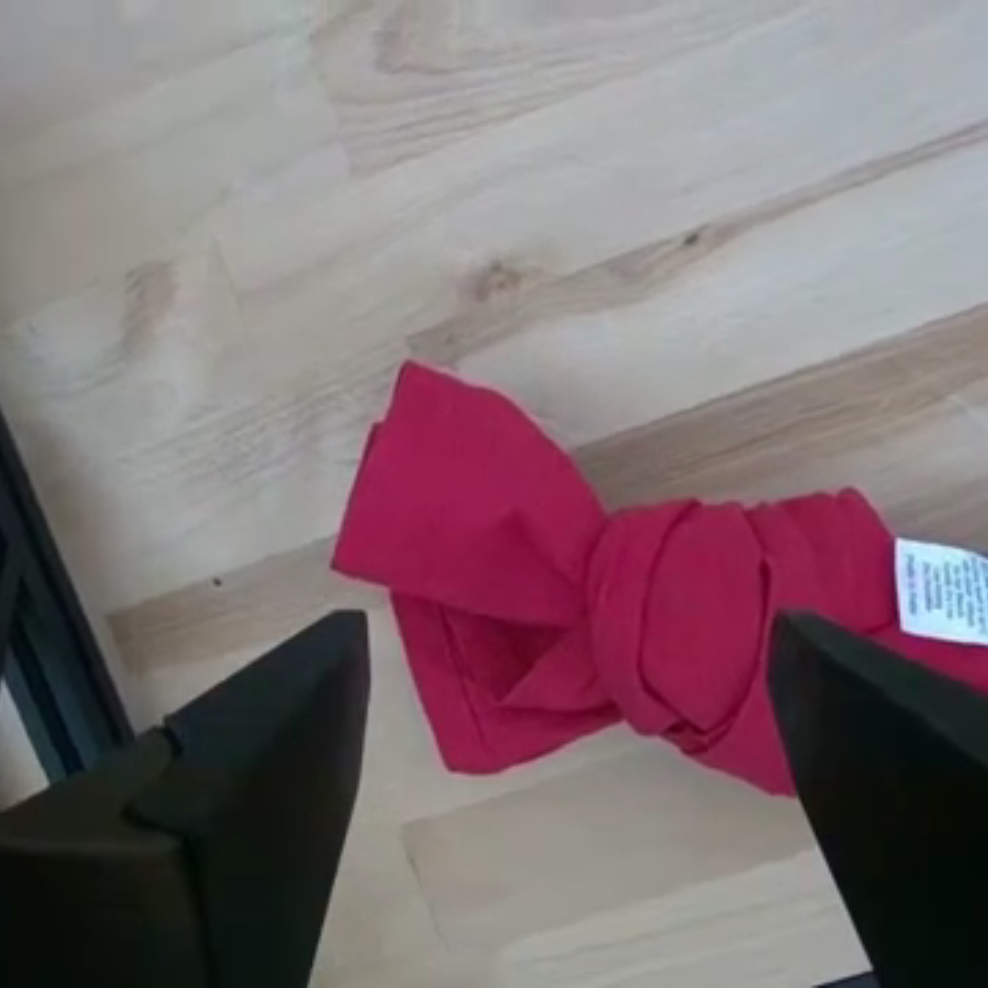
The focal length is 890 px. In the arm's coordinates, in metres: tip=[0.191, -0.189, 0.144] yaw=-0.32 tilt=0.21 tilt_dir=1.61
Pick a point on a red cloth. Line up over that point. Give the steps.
Red cloth: pixel (583, 616)
Going straight down, the gripper lands at: (572, 506)
Error right in the picture ≈ 0.003 m
Error up in the picture ≈ -0.028 m
Picture right, in the arm's axes = (cos(yaw), sin(yaw)) = (cos(-0.32), sin(-0.32)) = (0.949, -0.315)
Picture up, in the arm's axes = (-sin(yaw), cos(yaw)) = (0.315, 0.949)
Move = error right * picture right + error up * picture up = 0.003 * (0.949, -0.315) + (-0.028) * (0.315, 0.949) = (-0.006, -0.028) m
Goal = tip + move = (0.191, -0.189) + (-0.006, -0.028) = (0.185, -0.217) m
Length of the move = sqrt((-0.006)^2 + (-0.028)^2) = 0.029 m
Already lined up (within 0.02 m)? 0.029 >= 0.02, so no
